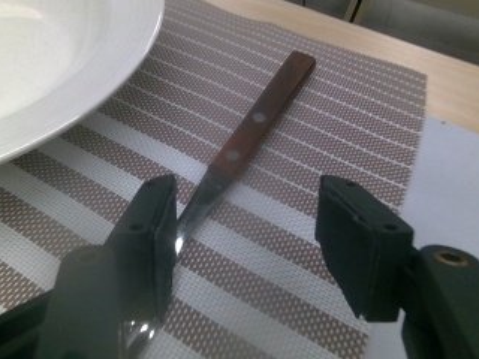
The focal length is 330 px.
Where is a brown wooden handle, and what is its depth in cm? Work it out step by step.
Position in the image: (238, 150)
Endpoints: (251, 108), (273, 123)
Span in pixels = sqrt((273 - 251)**2 + (123 - 108)**2) = 27 px
True span ~ 1.3 cm
Distance = focal length * true span / span in pixels = 330 * 1.3 / 27 = 15.9 cm
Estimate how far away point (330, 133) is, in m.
0.166
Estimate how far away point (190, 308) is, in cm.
11.6
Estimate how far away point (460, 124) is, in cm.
19.1
